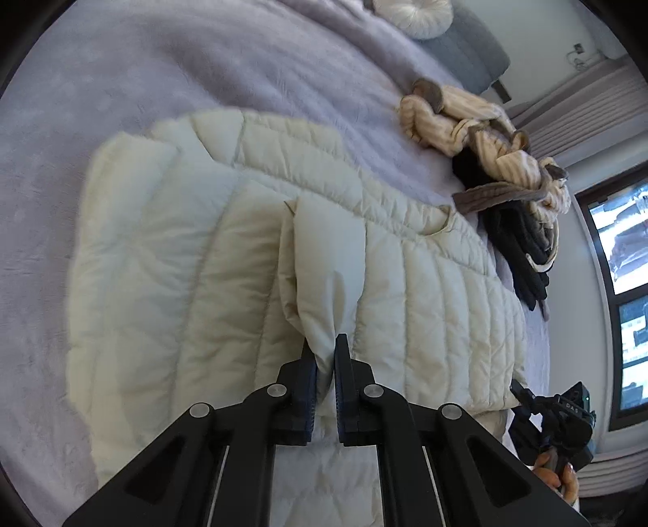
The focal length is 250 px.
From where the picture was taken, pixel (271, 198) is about 0.145 m away.
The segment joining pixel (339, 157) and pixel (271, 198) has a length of 0.084 m.
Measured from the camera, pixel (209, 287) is 0.115 m away.
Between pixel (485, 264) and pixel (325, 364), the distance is 0.280 m.
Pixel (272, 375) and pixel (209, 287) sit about 0.054 m from each other.
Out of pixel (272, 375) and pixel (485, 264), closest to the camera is pixel (272, 375).
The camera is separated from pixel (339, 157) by 0.194 m.
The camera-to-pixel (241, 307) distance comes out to 0.121 m.
